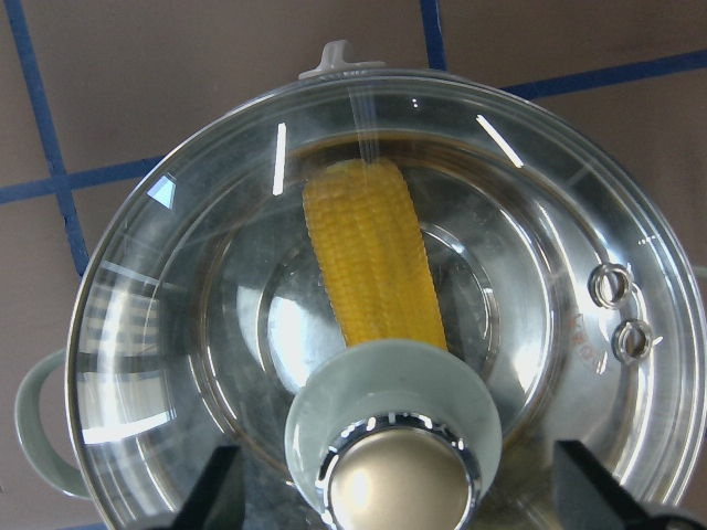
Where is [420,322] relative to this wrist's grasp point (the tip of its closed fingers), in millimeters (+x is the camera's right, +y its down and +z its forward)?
(17, -32, 77)

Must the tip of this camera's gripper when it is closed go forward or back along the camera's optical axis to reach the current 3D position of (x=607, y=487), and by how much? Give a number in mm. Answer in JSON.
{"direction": "back", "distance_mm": 42}

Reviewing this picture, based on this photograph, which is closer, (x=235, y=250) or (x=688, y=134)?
(x=235, y=250)

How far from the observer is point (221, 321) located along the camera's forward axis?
0.261 m

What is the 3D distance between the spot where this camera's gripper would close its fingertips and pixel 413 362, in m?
0.029

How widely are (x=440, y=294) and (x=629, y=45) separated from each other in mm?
185

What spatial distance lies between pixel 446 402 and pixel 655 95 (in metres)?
0.254

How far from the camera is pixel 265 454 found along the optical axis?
283 mm

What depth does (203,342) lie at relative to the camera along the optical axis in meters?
0.251

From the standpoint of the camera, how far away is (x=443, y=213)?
27.5cm

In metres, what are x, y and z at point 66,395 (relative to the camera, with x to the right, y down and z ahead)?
(-0.111, 0.051, 0.193)

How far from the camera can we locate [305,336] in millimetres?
297

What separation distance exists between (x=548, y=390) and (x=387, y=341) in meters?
0.141

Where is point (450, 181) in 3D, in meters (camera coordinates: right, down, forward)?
(0.044, -0.039, 0.249)

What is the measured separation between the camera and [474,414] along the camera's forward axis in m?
0.160

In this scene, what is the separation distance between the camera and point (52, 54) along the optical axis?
0.304 metres

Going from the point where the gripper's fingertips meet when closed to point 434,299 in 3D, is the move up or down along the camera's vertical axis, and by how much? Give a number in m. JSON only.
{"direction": "up", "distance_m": 0.042}

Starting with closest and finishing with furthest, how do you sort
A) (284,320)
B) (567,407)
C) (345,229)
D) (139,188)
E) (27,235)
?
(139,188), (345,229), (567,407), (284,320), (27,235)

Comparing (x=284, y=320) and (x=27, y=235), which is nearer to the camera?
(x=284, y=320)

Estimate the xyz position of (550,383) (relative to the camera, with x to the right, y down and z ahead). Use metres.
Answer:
(0.099, 0.064, 0.266)

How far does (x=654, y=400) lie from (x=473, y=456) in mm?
105

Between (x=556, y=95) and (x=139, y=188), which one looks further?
(x=556, y=95)

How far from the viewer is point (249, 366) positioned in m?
0.282

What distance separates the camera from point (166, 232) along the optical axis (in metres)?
0.194

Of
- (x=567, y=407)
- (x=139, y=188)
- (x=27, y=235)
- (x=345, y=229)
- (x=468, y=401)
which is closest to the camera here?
(x=468, y=401)

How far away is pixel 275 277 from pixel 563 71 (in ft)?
0.684

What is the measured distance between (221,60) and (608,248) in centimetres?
23.7
